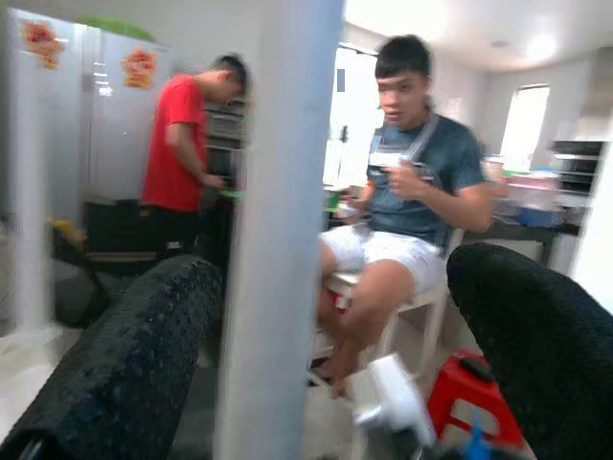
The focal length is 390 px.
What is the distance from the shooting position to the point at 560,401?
65mm

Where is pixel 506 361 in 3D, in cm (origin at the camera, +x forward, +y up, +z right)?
(7.9, -2.7, 4.0)

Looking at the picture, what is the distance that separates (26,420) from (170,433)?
22 millimetres

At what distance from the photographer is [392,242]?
4.199 ft

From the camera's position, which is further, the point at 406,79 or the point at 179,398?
the point at 406,79

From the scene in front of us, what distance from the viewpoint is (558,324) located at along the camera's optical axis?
0.07 metres

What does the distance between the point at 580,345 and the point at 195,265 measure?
7.5 centimetres

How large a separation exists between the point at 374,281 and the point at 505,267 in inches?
39.45

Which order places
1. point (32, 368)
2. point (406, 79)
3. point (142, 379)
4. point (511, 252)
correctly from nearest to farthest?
point (142, 379) < point (511, 252) < point (32, 368) < point (406, 79)

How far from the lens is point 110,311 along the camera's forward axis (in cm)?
7.0

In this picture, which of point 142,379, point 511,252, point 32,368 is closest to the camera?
point 142,379

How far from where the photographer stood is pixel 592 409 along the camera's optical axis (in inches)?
2.36

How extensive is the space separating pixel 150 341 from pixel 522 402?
0.07 meters

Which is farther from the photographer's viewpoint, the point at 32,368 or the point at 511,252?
the point at 32,368

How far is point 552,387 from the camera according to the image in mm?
67

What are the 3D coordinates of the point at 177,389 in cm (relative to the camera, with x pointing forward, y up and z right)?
(7.1, -2.9, -2.4)

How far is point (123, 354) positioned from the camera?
0.06 meters

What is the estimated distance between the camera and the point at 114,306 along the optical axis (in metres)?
0.07

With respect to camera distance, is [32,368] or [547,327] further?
[32,368]

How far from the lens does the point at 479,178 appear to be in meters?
1.17

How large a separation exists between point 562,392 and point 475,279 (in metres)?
0.03

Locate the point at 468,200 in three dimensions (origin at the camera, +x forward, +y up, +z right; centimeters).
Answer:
(115.1, 8.8, 47.6)

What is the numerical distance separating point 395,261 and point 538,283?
1.11m
